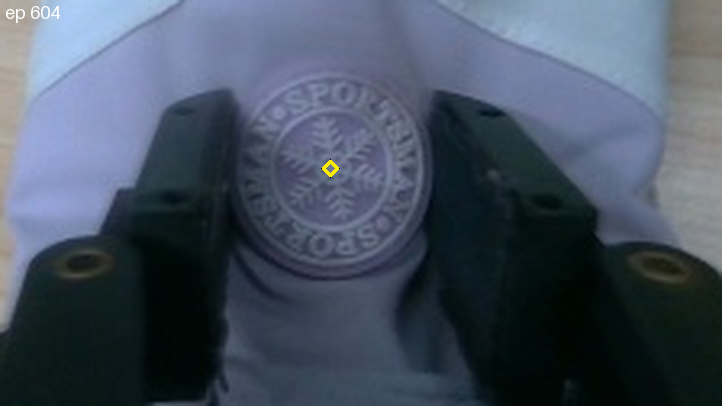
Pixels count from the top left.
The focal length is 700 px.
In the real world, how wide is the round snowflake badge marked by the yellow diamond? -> Around 2.4 centimetres.
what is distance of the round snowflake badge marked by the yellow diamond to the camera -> Around 9.1 centimetres.
